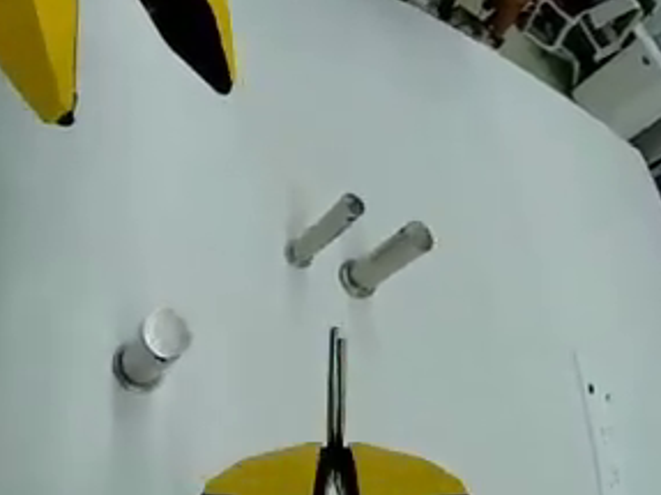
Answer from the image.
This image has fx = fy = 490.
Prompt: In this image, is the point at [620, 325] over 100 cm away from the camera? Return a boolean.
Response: false

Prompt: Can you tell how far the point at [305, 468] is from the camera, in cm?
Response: 9.6 cm

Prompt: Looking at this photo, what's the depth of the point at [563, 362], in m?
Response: 0.406 m

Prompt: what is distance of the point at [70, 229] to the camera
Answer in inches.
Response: 9.0 in

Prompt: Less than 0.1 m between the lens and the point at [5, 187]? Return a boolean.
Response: false

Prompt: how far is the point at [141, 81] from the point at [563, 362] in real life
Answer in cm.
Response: 41.8 cm

